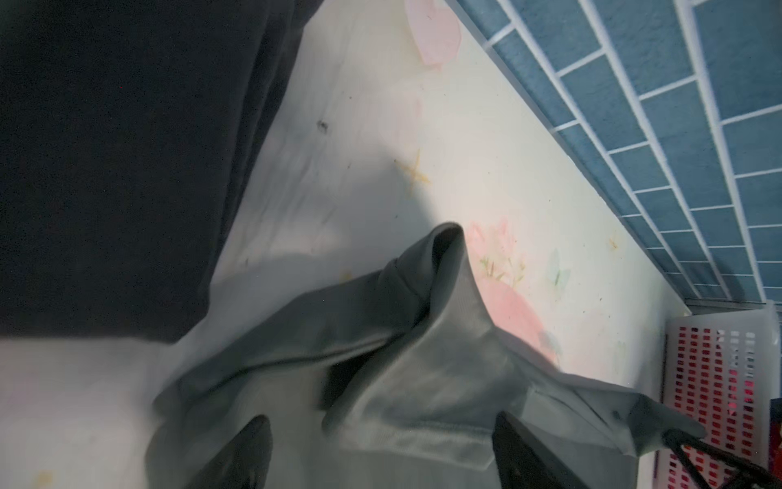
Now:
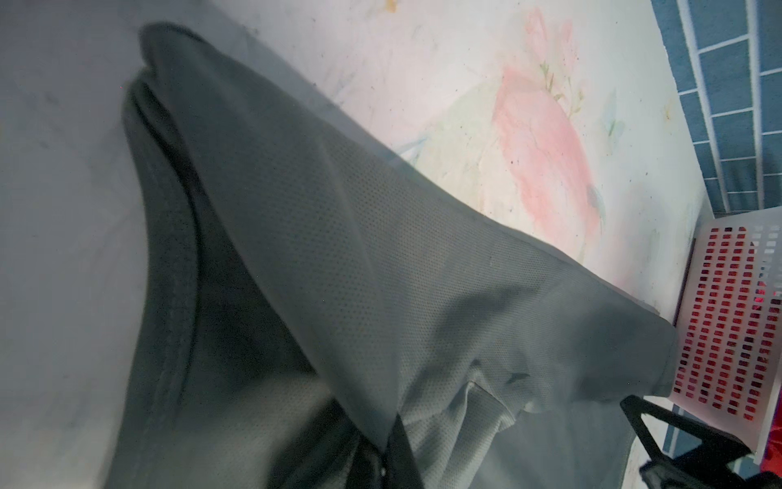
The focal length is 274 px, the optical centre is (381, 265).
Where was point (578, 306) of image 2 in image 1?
hidden
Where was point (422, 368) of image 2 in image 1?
out of view
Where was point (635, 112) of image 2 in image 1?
[579, 256]
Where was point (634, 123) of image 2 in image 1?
[580, 265]
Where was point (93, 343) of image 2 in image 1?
out of view
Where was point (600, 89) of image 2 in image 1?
[541, 254]
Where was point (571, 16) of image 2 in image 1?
[505, 215]
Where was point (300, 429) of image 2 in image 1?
out of view
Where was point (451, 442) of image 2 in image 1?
out of view
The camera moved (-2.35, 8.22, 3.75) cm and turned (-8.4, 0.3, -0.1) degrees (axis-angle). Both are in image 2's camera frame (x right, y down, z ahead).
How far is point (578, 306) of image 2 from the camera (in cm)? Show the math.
Same point in image 1: hidden, so can't triangulate
Depth ≈ 22.9 cm
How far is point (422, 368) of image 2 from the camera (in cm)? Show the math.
Same point in image 1: out of view, so can't triangulate
Depth ≈ 13.1 cm
